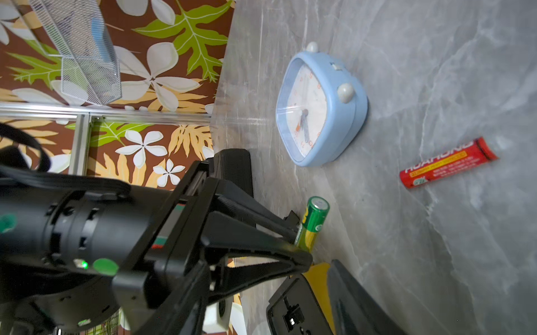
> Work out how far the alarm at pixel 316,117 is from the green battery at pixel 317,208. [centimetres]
9.3 cm
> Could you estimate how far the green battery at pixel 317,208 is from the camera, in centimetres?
11.6 cm
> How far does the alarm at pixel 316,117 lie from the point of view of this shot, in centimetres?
17.8 cm
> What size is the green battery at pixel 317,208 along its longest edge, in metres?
0.038 m
